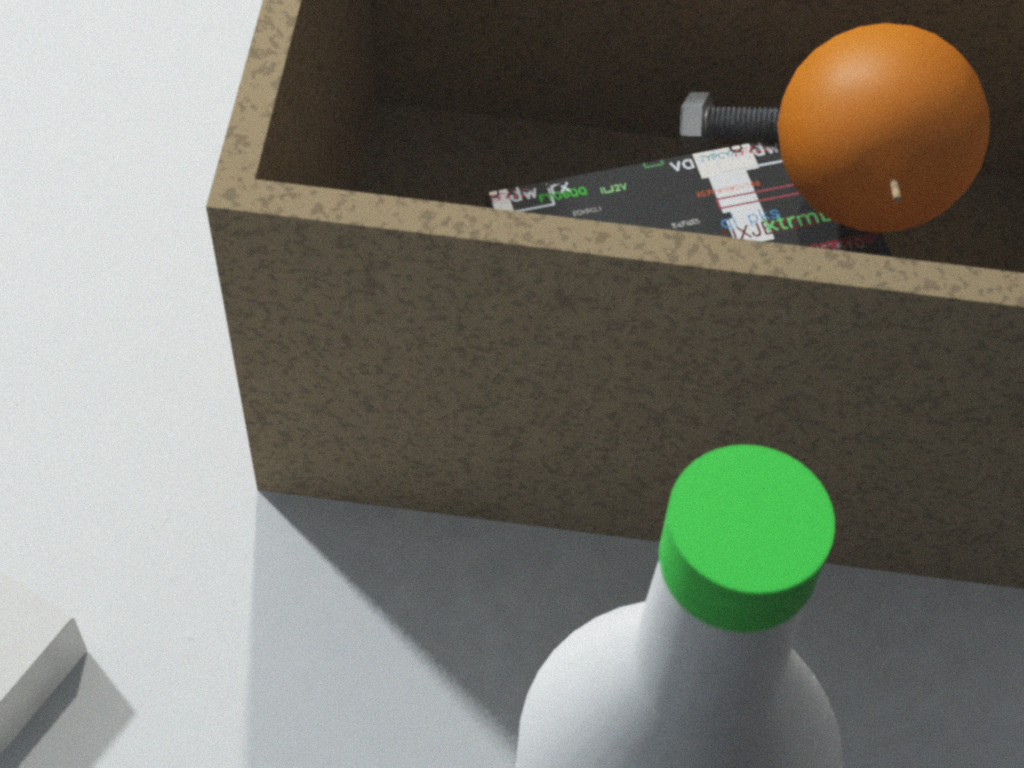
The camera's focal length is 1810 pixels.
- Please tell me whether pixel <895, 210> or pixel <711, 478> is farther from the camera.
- pixel <895, 210>
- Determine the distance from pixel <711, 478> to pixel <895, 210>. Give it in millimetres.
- 289 millimetres
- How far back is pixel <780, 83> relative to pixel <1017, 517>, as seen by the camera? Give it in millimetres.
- 110 millimetres
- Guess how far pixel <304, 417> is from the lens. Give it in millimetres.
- 617 millimetres
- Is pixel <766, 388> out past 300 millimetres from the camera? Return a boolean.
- true
